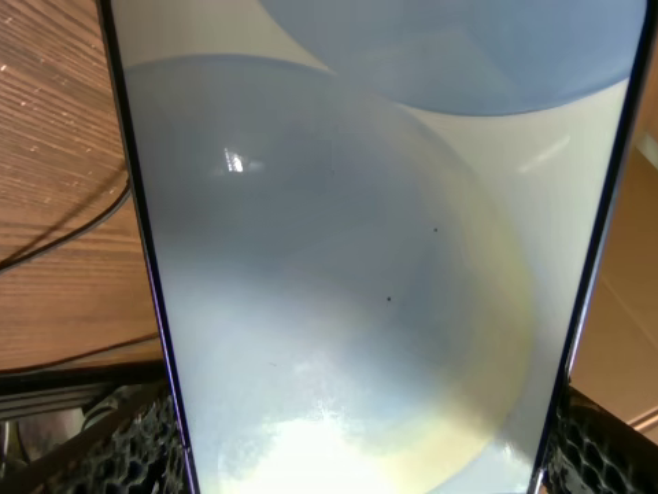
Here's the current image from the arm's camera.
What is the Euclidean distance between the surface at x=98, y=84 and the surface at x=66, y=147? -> 4.4 cm
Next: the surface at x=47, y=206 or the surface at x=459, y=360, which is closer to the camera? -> the surface at x=459, y=360
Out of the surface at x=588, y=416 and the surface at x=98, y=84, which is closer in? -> the surface at x=588, y=416
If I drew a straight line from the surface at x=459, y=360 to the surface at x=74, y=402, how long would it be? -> 51.7 cm
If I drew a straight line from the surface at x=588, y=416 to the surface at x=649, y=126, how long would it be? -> 90.1 cm
